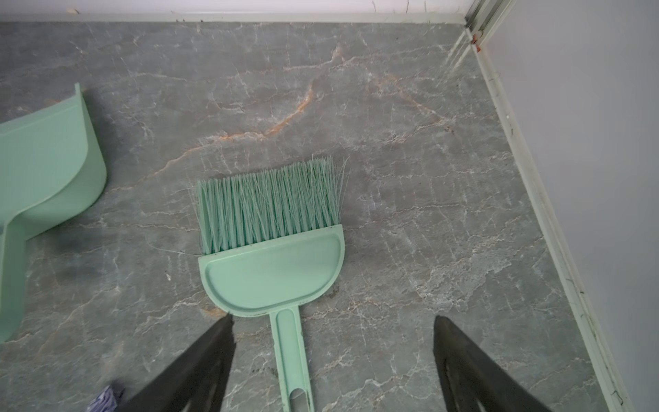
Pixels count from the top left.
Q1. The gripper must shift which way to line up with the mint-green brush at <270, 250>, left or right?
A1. left

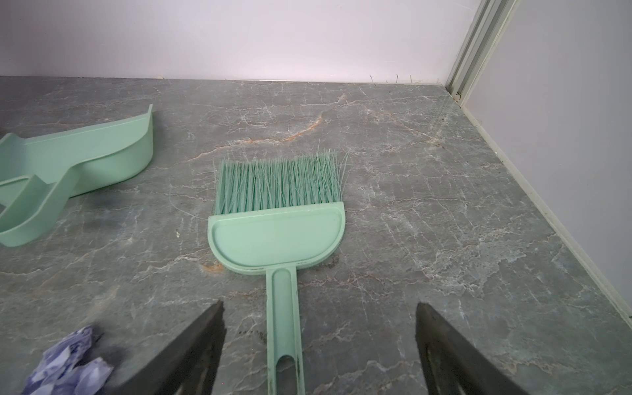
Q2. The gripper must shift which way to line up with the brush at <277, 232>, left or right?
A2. left

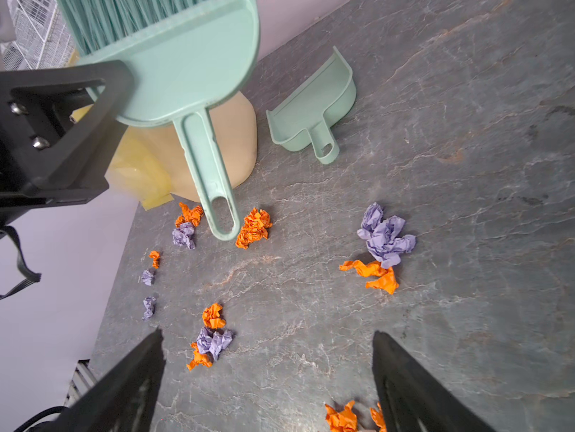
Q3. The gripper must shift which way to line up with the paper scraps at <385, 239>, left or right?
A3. right

